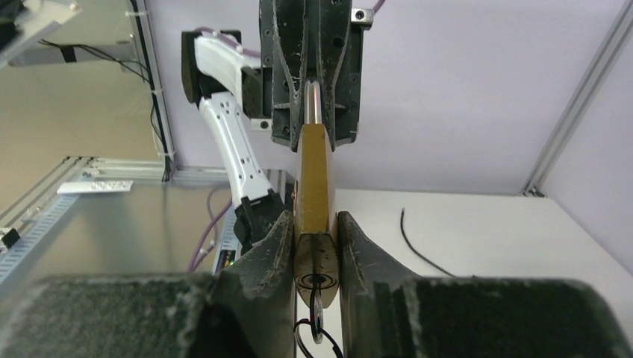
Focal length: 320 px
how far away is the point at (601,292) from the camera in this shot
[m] 0.616 meters.
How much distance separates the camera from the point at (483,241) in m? 0.713 meters.
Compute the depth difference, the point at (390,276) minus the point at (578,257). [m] -0.622 meters.
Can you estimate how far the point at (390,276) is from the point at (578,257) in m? 0.846 meters.
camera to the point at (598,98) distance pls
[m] 0.761 meters.
